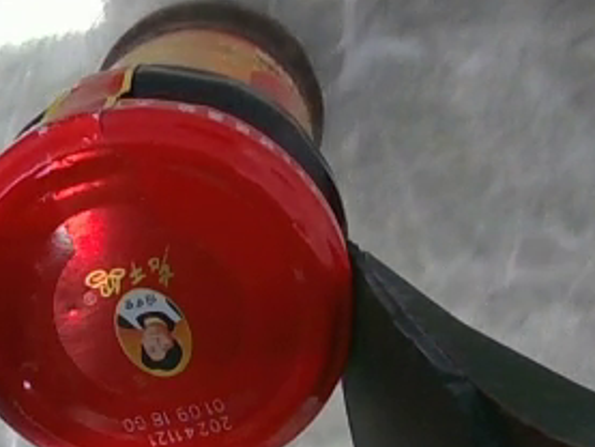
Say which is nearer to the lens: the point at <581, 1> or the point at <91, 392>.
The point at <91, 392>.
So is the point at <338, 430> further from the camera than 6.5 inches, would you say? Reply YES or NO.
YES.
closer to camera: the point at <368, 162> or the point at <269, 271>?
The point at <269, 271>.
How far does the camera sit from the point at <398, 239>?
10.8 inches.
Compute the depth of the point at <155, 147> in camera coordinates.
4.7 inches.
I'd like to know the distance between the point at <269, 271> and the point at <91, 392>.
1.4 inches.
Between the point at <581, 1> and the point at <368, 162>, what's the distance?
3.0 inches.
